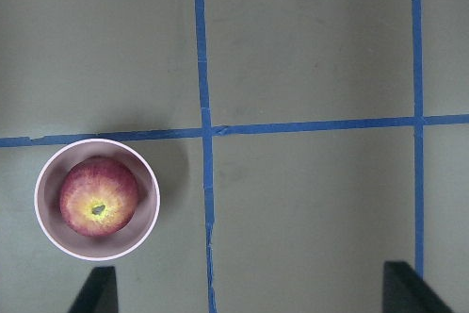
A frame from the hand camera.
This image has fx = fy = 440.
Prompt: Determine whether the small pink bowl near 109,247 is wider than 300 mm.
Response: no

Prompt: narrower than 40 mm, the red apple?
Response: no

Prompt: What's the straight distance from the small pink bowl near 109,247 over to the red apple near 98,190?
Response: about 67 mm

